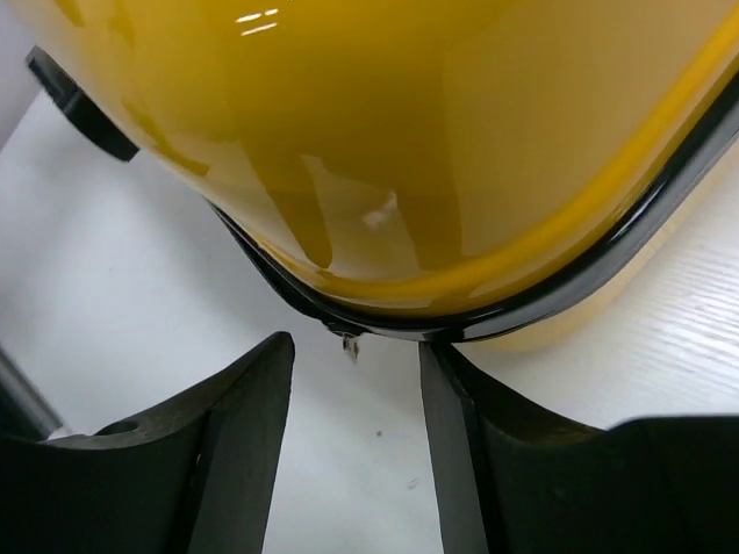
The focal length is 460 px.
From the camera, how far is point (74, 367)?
14.43 inches

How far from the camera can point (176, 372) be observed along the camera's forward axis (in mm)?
316

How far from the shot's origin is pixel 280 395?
0.13 meters

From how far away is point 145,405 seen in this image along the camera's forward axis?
31.8 centimetres

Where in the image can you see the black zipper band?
[555,290]

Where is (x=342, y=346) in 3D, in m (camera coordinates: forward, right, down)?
(0.265, -0.016, 0.040)

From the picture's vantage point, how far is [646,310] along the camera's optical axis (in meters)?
0.20

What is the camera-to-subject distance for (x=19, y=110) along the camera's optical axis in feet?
1.93

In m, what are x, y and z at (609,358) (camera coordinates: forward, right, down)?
(0.204, 0.108, 0.037)

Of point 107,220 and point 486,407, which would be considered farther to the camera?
point 107,220

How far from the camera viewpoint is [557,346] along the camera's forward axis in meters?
0.22

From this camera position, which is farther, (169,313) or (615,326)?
(169,313)

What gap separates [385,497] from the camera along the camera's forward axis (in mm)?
227

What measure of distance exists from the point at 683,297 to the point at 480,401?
0.16 metres

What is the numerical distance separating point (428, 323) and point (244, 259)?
0.23 m

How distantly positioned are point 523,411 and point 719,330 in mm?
162

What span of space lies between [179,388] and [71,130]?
0.36 meters

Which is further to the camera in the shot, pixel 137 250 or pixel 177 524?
pixel 137 250
